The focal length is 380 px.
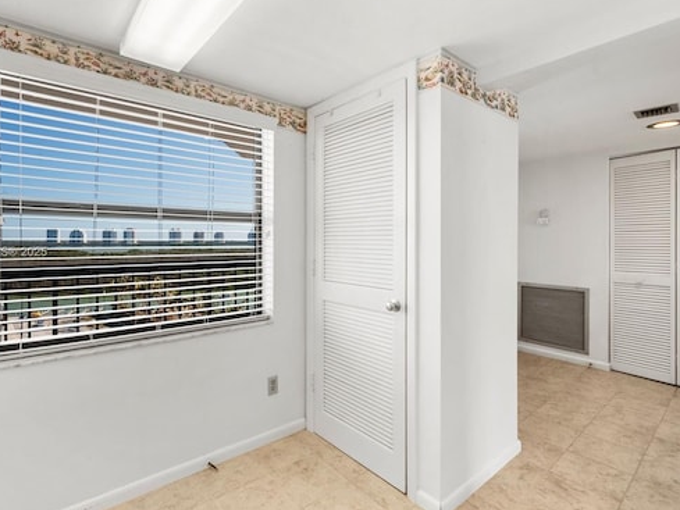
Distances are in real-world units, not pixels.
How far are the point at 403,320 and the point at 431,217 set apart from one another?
564 mm

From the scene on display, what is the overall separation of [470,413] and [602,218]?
3.05 meters

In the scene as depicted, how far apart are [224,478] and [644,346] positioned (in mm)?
4013

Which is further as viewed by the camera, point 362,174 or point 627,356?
point 627,356

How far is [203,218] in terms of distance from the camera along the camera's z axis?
2.21 meters

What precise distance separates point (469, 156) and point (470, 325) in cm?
90

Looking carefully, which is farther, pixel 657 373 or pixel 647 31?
pixel 657 373

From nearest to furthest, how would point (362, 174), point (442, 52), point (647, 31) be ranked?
point (647, 31) < point (442, 52) < point (362, 174)

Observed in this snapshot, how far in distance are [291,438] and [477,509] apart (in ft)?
3.86

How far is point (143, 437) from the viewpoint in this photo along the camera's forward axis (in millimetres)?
1966

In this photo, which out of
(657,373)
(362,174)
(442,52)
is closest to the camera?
(442,52)

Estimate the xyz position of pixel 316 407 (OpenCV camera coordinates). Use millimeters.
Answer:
(-173, 1048, 2635)

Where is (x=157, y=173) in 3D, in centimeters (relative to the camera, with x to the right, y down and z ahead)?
(-100, -45, 202)

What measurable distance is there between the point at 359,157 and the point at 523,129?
1.78 meters

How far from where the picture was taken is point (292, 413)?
2.65 metres

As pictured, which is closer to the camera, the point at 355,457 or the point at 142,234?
the point at 142,234

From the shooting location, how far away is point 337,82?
7.32ft

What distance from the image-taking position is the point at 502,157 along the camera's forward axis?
2.29 metres

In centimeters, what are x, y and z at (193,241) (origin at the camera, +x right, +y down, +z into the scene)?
(-85, -8, 217)

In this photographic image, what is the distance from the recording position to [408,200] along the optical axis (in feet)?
6.62

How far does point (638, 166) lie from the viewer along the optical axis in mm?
3911

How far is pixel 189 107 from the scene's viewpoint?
208 centimetres

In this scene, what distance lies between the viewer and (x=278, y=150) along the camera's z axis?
8.21ft
